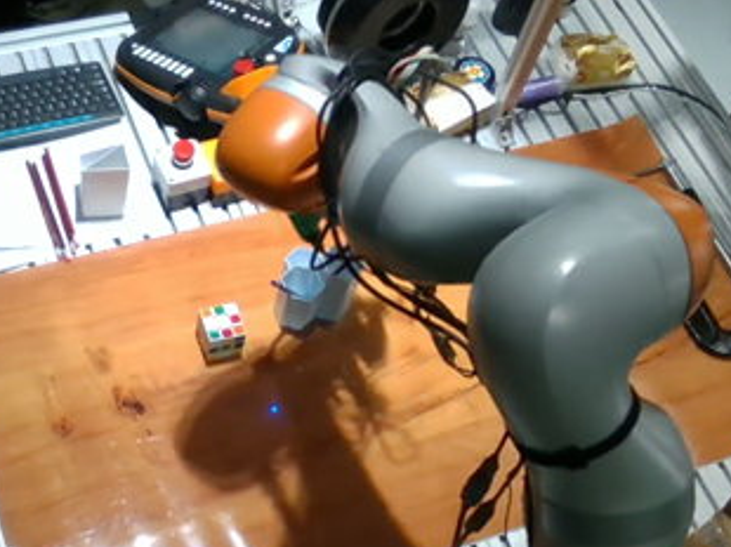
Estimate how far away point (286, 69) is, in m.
1.10
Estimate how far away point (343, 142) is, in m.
1.09
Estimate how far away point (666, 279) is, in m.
0.81
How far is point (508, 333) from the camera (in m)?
0.81
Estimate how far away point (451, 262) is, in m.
0.94
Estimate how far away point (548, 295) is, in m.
0.79
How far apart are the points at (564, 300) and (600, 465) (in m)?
0.15
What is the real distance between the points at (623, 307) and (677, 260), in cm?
6.3
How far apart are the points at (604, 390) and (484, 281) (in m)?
0.12
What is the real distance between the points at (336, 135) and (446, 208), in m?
0.21
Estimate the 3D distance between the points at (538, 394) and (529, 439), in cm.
6.9
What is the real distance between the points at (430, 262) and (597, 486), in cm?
24.1
